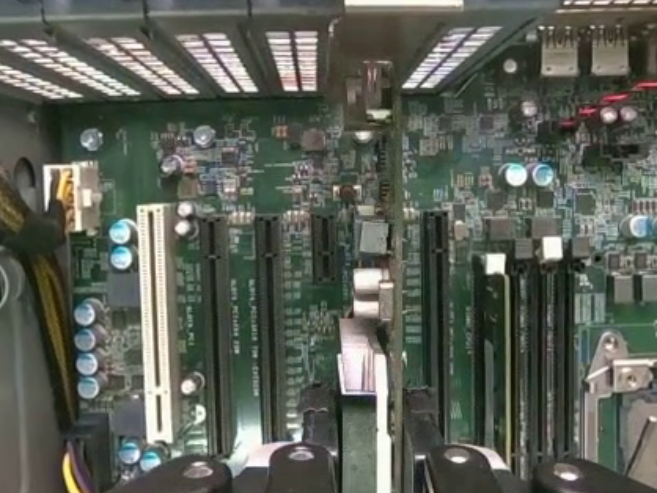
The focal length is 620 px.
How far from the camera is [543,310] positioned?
23.1 centimetres

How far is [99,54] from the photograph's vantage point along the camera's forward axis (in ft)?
0.48

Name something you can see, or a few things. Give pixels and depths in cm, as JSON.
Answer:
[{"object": "vented slot covers", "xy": [219, 65], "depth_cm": 16.7}, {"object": "gpu", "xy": [365, 393], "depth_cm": 13.8}]

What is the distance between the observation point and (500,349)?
22.8cm

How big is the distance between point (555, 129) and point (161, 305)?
153 mm

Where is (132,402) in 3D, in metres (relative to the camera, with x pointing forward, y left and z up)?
(0.232, 0.073, -0.058)

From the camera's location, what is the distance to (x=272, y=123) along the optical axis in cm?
22.7

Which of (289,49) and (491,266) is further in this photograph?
(491,266)

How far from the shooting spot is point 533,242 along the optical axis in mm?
221

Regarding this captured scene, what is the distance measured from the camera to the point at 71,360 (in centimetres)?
22.7

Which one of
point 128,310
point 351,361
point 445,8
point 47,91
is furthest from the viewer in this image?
point 128,310

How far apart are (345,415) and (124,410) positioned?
125 millimetres

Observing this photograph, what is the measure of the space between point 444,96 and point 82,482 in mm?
183

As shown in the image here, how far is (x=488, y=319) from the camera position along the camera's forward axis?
0.727 feet

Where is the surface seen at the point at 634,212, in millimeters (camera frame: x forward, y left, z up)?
(232, -115, 13)

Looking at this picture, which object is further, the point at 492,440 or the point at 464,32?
the point at 492,440

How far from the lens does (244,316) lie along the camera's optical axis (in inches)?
9.13

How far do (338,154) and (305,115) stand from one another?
0.062 feet
